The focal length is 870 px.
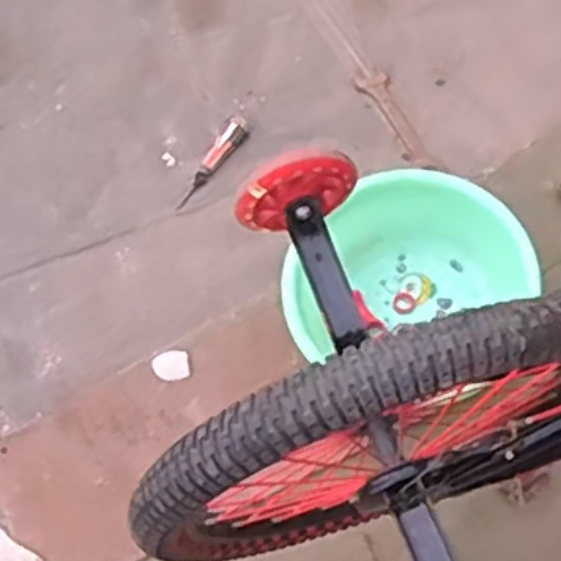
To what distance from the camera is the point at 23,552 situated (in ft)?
4.169

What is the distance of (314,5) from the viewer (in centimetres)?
159.6

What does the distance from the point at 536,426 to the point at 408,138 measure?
31.66 inches

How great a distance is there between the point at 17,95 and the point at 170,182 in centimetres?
34.3

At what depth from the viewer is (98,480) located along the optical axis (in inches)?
50.73

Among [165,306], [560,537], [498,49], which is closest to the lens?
[560,537]

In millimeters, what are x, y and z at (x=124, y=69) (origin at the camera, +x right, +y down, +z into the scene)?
(-280, -380, 1603)

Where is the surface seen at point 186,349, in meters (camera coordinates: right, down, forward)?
(-0.146, 0.108, 1.363)

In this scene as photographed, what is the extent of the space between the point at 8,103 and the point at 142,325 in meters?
0.515

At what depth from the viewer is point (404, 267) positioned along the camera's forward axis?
1366 mm

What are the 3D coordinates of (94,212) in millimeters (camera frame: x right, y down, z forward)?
(-312, -113, 1485)

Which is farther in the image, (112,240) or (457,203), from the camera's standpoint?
(112,240)

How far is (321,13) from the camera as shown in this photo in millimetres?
1589

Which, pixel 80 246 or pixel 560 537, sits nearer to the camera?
pixel 560 537

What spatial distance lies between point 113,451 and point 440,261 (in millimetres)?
573

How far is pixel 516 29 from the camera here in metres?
1.552

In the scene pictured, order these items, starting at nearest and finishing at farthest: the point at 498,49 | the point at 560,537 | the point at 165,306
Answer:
1. the point at 560,537
2. the point at 165,306
3. the point at 498,49

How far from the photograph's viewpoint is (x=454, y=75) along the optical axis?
1540 millimetres

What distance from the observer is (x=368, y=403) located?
2.060 ft

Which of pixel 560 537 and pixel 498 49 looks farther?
pixel 498 49

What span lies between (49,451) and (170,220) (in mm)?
419

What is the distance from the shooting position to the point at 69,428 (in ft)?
4.365

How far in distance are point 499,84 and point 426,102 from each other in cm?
13.4
